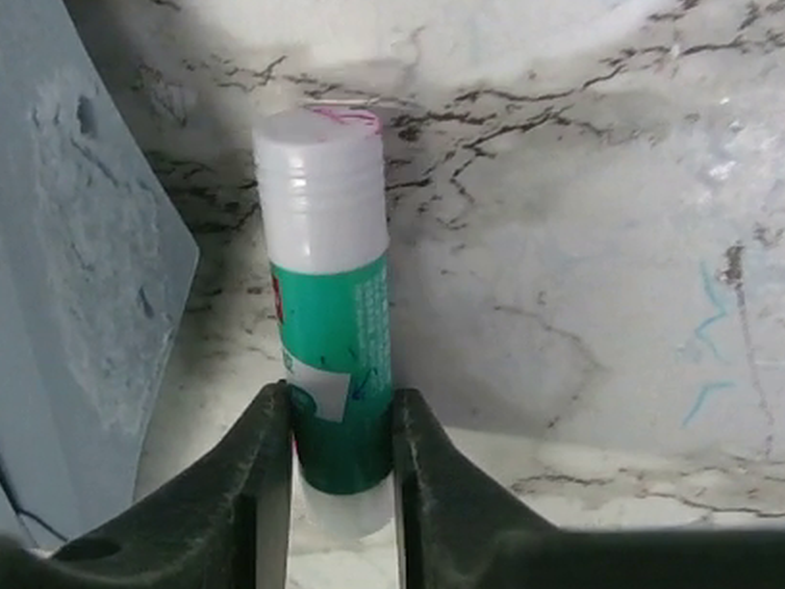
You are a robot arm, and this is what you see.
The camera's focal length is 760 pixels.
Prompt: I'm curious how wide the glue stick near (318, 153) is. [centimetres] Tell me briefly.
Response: A grasp on the glue stick near (318, 153) requires a jaw opening of about 1.8 centimetres.

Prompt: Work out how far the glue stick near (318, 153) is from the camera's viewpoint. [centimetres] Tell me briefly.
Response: The z-distance from the camera to the glue stick near (318, 153) is 10.9 centimetres.

